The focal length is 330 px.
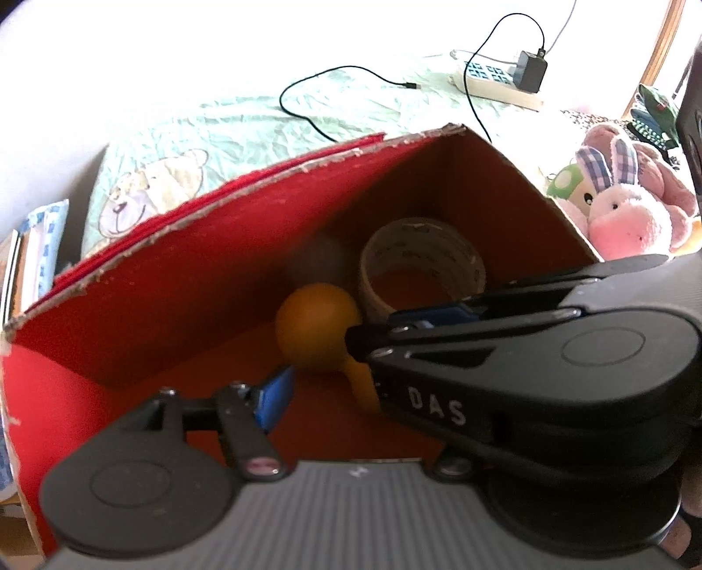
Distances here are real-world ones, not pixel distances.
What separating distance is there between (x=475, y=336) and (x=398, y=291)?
0.547 feet

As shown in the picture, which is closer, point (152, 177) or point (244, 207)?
point (244, 207)

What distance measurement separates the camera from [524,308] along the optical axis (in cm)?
12.5

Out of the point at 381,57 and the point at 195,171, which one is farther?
the point at 381,57

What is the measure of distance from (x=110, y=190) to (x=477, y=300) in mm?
432

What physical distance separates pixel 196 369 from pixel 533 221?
0.238 meters

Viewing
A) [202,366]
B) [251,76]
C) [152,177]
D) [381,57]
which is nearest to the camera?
[202,366]

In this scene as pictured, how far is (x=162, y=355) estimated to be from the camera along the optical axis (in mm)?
190

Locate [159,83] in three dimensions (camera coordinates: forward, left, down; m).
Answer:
(0.345, 0.302, -0.309)

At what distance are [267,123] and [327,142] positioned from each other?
0.095m

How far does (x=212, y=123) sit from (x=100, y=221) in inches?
7.88

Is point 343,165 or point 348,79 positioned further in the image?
point 348,79

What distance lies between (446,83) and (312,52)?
22.6 cm

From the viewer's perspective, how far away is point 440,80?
0.455 meters

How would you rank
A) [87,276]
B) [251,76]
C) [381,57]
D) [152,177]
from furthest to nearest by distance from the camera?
[381,57], [251,76], [152,177], [87,276]

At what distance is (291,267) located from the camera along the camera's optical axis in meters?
0.196

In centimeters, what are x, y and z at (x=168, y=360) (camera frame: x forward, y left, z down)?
(19.8, 13.6, 5.0)

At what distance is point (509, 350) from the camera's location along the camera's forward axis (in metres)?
0.066

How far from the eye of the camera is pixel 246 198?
136mm

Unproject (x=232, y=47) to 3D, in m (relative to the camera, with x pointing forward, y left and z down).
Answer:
(0.358, 0.191, -0.360)

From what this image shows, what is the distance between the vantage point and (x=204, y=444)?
18.6 centimetres

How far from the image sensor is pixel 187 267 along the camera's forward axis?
14.6 cm

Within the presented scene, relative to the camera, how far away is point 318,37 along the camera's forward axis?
402 millimetres
